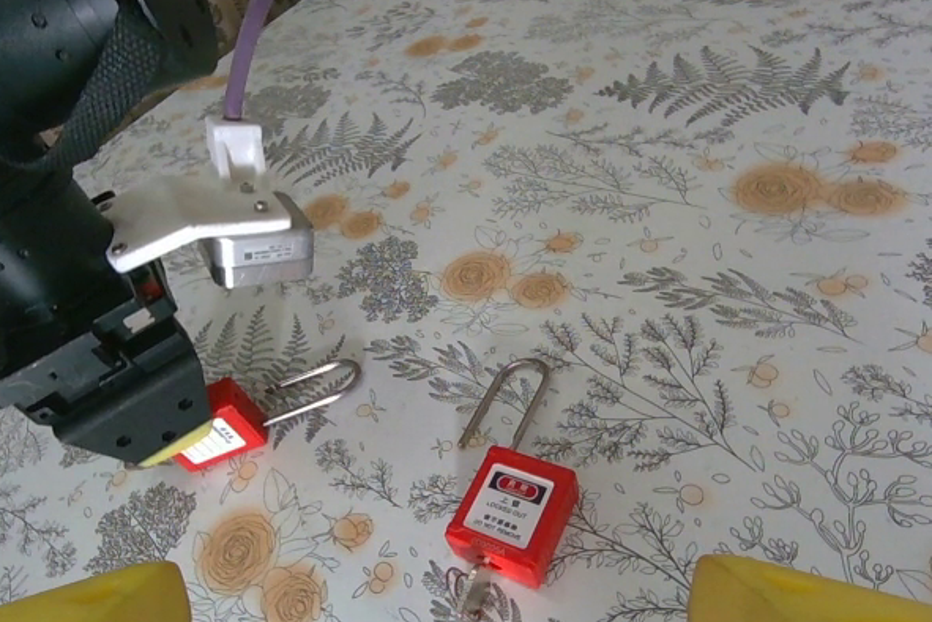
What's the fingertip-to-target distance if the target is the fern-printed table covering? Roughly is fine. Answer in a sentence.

From the end effector fingertips to the fern-printed table covering it is 13 inches.

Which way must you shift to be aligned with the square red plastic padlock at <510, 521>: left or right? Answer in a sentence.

Measured against the claw, the square red plastic padlock at <510, 521> lies right.

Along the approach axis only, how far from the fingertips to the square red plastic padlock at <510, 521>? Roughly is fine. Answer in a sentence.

In the pointing direction, the distance still to close between the jaws and the square red plastic padlock at <510, 521> is 5 inches.

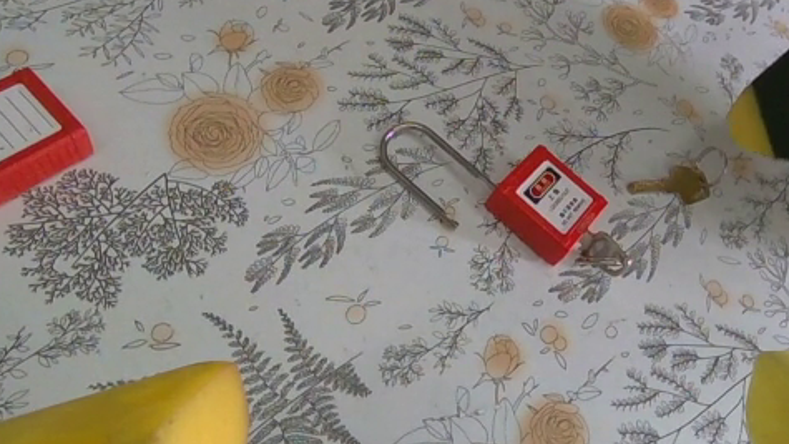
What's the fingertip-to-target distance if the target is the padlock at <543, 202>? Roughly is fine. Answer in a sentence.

From the end effector fingertips to the padlock at <543, 202> it is 8 inches.

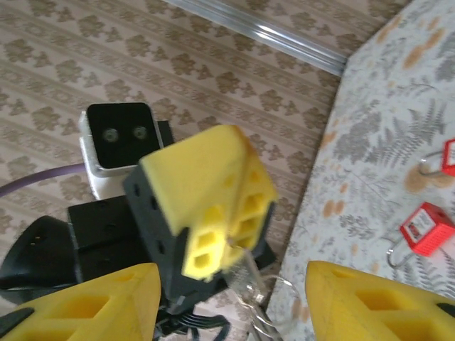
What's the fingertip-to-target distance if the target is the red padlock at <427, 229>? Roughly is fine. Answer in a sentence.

From the end effector fingertips to the red padlock at <427, 229> it is 11 inches.

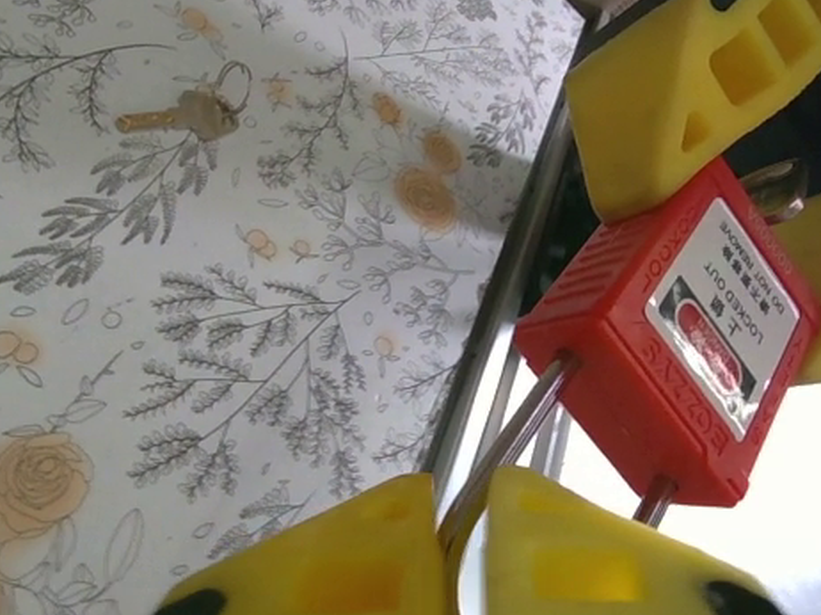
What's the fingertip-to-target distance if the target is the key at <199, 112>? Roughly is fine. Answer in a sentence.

From the end effector fingertips to the key at <199, 112> it is 10 inches.

